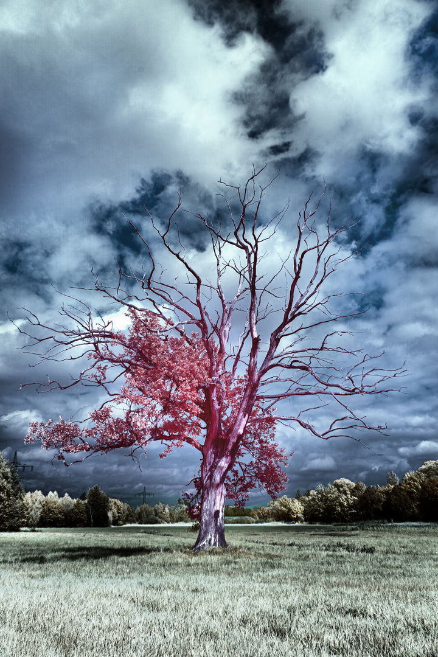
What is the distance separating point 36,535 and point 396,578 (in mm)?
25762

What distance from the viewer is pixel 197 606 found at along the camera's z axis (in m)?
5.15

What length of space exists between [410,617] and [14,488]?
3948 centimetres

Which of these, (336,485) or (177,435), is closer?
(177,435)

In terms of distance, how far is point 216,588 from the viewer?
21.3 ft

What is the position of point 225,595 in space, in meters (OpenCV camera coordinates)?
(0.09, 3.96, 5.86)

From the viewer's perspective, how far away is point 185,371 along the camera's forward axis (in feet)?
45.6

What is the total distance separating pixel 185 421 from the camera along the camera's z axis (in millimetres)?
14570

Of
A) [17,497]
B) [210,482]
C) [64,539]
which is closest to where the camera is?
[210,482]

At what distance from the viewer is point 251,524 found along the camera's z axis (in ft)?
150

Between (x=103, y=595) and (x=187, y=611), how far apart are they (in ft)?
5.74

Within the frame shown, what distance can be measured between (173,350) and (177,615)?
10.9 meters

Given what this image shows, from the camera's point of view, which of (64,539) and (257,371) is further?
(64,539)

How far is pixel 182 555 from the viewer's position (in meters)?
11.7

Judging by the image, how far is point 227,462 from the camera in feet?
46.5

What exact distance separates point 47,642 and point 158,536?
22.6 m

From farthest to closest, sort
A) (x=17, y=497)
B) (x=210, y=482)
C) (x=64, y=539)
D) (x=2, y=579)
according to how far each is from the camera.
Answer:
(x=17, y=497) > (x=64, y=539) > (x=210, y=482) > (x=2, y=579)

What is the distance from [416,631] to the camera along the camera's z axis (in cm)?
424

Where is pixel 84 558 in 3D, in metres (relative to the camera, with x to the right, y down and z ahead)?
(-3.92, 6.71, 11.52)

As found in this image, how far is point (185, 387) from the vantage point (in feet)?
44.5

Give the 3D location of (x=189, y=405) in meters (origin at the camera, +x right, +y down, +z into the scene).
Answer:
(-1.05, 2.75, 14.12)

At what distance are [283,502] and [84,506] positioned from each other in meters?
24.8

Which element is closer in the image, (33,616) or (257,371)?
(33,616)
